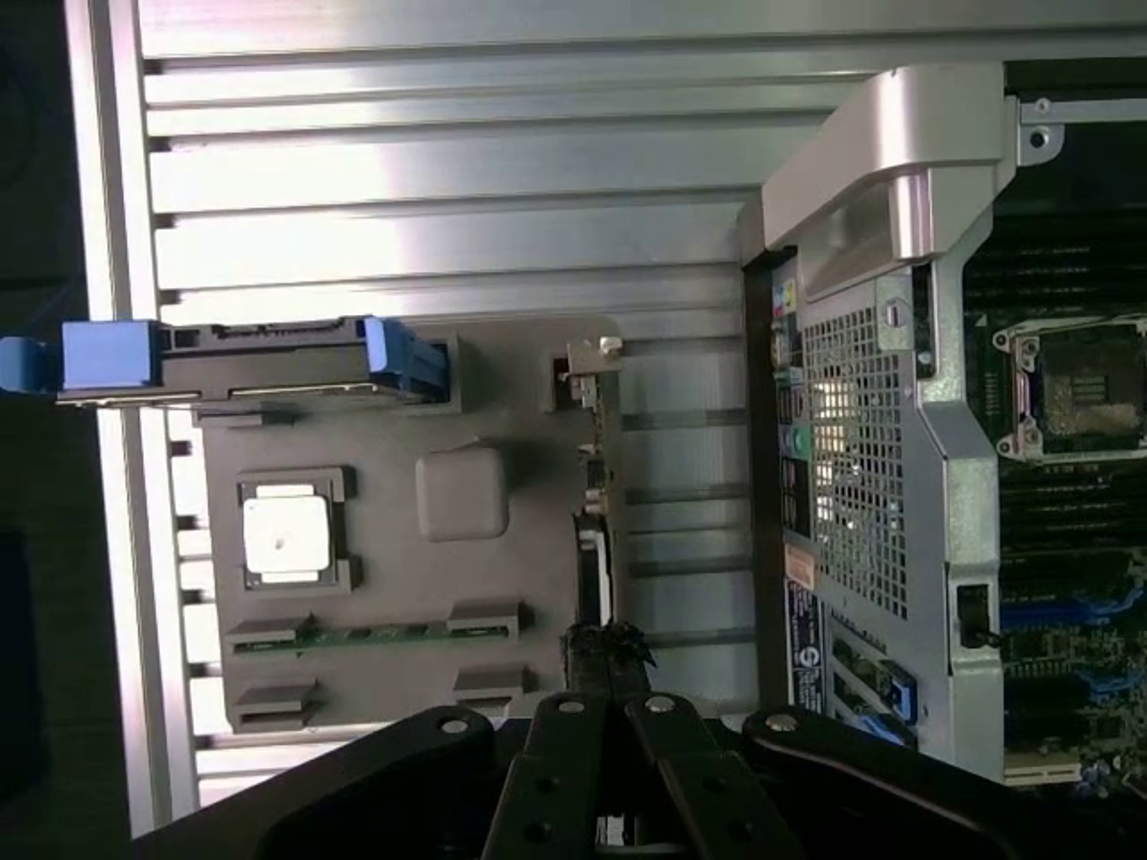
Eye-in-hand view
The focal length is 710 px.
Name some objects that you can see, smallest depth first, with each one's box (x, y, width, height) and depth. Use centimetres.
silver computer case: [738, 63, 282, 716]; 23.6 cm
green RAM module: [228, 618, 283, 38]; 35.7 cm
computer motherboard: [964, 206, 183, 591]; 36.2 cm

